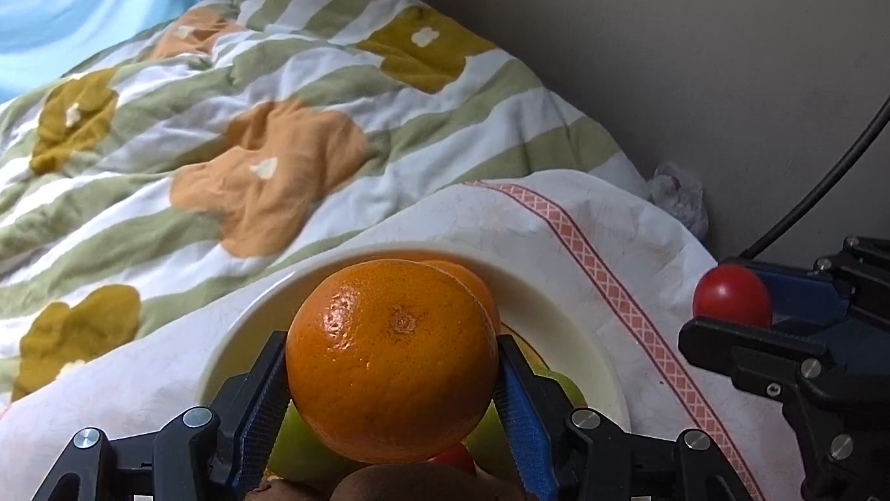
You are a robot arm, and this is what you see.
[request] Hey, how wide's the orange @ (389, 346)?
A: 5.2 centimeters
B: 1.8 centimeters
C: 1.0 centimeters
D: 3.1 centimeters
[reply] A
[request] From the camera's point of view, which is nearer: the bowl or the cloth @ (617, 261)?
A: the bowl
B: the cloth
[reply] A
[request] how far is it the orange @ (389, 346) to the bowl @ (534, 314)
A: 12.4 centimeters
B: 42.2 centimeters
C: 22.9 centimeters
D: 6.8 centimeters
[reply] A
